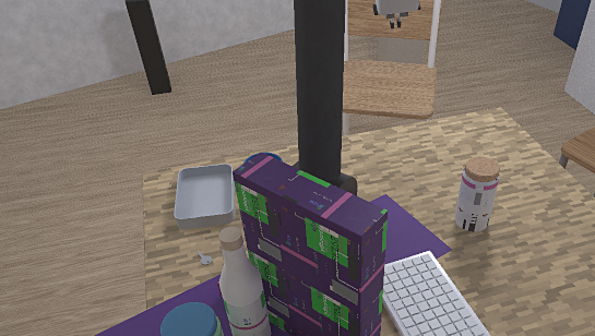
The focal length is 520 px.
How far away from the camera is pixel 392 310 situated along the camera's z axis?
2.737ft

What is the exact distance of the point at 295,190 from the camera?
64.2 centimetres

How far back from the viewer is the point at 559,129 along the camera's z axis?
2.605m

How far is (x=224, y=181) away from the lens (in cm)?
115.9

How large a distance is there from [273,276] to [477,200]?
417mm

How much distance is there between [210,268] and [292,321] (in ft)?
0.746

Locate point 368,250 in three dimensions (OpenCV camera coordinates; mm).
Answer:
(84, 97, 599)

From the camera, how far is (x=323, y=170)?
2.906 ft

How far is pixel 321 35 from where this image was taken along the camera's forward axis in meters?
0.756

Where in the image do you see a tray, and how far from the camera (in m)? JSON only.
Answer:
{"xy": [204, 196], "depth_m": 1.122}

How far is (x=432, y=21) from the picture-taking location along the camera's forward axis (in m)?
2.120

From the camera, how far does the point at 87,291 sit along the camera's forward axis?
197.4 cm

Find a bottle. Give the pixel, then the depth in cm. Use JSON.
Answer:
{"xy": [242, 294], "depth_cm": 72.9}

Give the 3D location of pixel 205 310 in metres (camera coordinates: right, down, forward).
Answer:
(-0.128, 0.201, 0.734)
